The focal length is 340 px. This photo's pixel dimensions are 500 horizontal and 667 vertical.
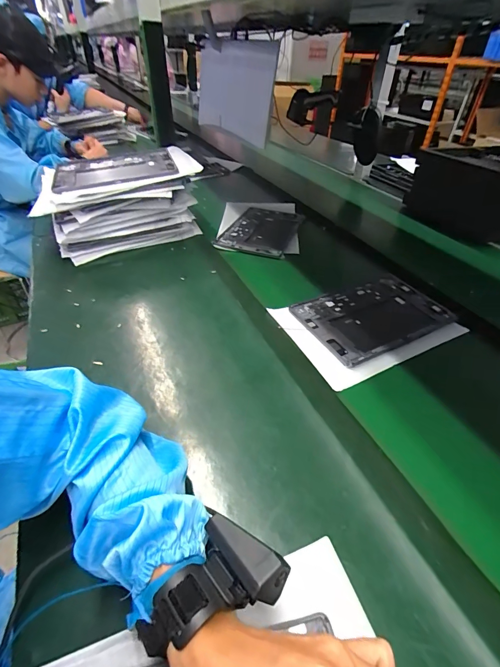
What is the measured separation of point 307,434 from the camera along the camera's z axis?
16.14 inches

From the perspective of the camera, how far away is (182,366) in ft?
1.64

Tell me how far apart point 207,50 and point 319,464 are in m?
1.45

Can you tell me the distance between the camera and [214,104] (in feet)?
4.07

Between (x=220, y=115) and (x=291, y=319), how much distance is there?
1039 millimetres

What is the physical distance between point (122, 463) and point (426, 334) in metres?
0.51

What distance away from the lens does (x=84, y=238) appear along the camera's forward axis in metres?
0.73

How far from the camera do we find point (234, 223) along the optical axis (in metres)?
0.90

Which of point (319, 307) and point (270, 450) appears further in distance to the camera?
point (319, 307)

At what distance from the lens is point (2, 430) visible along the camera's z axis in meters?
0.25

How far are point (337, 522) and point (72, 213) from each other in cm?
73.1

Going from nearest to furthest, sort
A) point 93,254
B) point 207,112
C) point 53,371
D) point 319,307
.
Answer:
point 53,371
point 319,307
point 93,254
point 207,112

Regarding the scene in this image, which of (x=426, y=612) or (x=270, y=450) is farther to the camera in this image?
(x=270, y=450)

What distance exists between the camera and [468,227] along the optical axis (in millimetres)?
995

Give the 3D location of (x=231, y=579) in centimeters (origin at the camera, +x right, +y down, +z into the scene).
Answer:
(-1.3, 17.5, 23.8)

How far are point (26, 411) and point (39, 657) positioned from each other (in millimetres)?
197

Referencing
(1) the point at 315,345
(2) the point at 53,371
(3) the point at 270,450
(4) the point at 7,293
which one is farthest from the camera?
(4) the point at 7,293

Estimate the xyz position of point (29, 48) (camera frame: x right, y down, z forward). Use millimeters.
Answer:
(-689, -890, 1050)

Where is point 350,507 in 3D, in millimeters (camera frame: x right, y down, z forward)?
(104, 180, 347)

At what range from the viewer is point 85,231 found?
72.3 centimetres

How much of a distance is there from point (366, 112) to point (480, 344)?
0.94m

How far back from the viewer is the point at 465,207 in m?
0.94

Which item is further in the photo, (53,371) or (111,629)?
(53,371)
